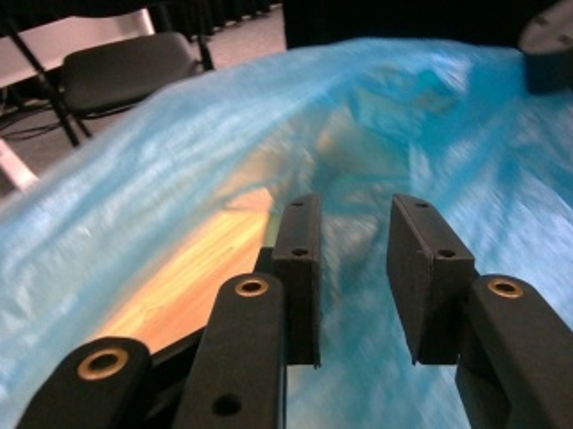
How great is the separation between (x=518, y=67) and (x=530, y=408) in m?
0.129

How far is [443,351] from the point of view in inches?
3.08

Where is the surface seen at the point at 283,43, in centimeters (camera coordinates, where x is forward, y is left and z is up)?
(220.3, 1.1, 96.7)

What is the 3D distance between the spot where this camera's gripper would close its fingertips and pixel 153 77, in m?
1.116

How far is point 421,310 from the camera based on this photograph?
0.077 m

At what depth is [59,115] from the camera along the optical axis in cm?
106.7

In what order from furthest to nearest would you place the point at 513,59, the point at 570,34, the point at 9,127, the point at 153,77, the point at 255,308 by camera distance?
the point at 9,127 → the point at 153,77 → the point at 513,59 → the point at 570,34 → the point at 255,308

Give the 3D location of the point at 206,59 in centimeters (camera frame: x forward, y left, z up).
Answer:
(112.4, 22.3, 43.9)

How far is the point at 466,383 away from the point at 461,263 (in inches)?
0.90

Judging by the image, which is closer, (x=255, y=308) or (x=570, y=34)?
(x=255, y=308)

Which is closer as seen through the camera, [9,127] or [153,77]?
[153,77]

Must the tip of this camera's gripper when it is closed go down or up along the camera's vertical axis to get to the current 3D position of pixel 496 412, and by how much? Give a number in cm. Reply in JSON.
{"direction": "down", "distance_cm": 2.6}

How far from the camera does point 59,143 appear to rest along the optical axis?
67.23 inches

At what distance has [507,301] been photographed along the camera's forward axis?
64mm

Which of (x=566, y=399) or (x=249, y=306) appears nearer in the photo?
(x=566, y=399)

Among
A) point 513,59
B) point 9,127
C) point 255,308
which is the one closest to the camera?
point 255,308

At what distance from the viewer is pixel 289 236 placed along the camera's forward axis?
0.276 ft

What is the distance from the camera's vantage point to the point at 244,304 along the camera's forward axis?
67mm

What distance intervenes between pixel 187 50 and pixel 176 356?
126.9 cm

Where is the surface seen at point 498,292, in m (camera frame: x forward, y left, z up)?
(0.067, -0.039, -0.014)

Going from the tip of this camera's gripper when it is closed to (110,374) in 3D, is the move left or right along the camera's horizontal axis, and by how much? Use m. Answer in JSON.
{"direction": "left", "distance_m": 0.043}

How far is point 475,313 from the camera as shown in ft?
0.218

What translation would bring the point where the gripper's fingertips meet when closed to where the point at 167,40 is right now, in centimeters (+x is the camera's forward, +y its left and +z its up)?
(114.1, 39.0, 55.6)

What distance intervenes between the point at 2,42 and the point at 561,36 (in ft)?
6.023

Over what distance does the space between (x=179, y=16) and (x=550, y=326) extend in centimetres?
236.9

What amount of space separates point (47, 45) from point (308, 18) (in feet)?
3.335

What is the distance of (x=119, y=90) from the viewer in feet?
3.475
